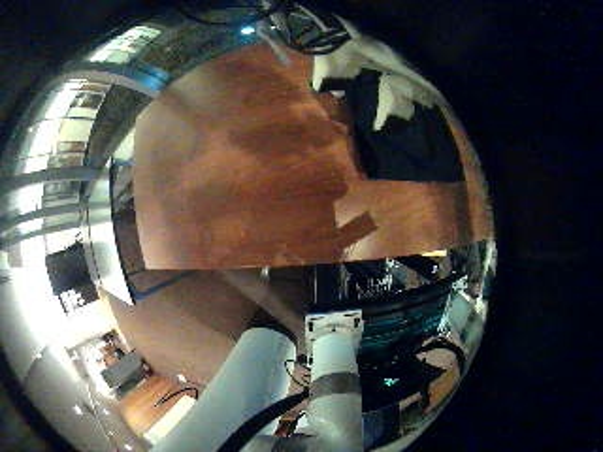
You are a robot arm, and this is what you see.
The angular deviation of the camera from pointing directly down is 2 degrees.
